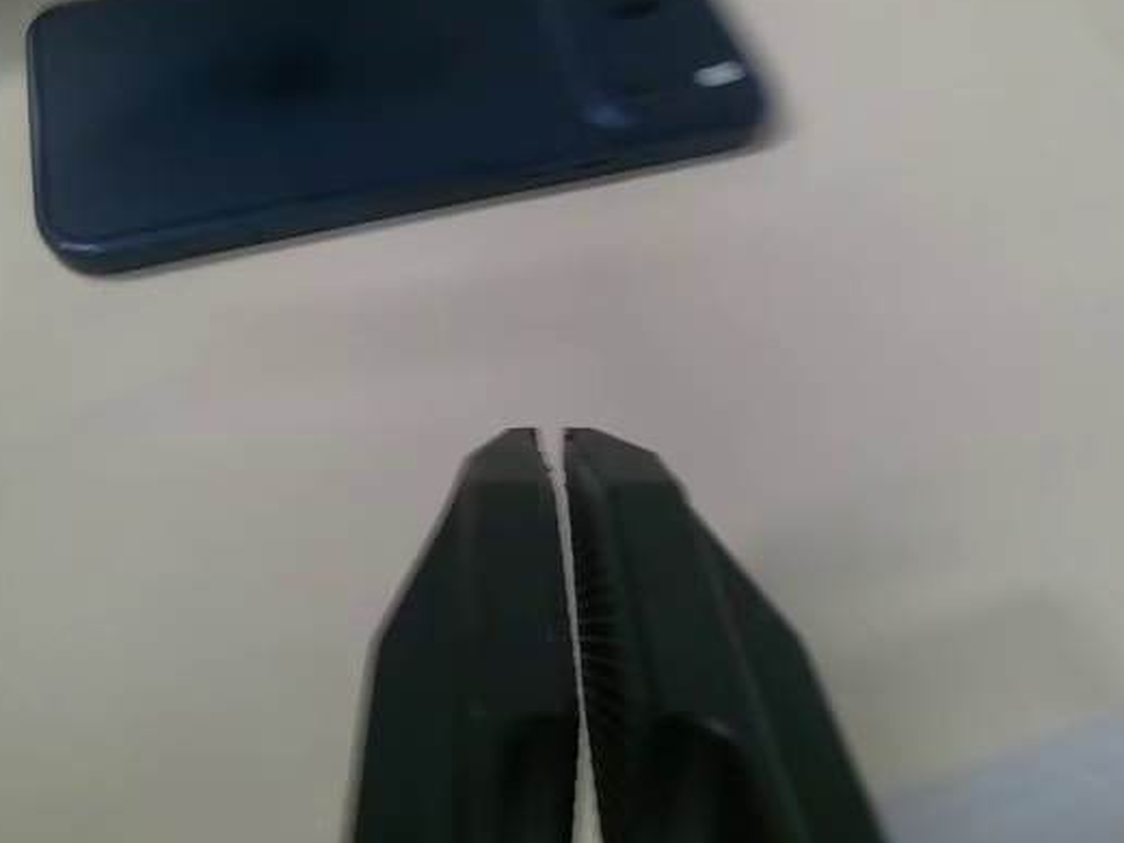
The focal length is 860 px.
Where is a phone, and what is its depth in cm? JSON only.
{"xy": [522, 48], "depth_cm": 19.1}
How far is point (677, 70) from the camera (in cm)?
18.9
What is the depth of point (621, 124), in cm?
18.2
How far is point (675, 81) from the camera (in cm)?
18.8
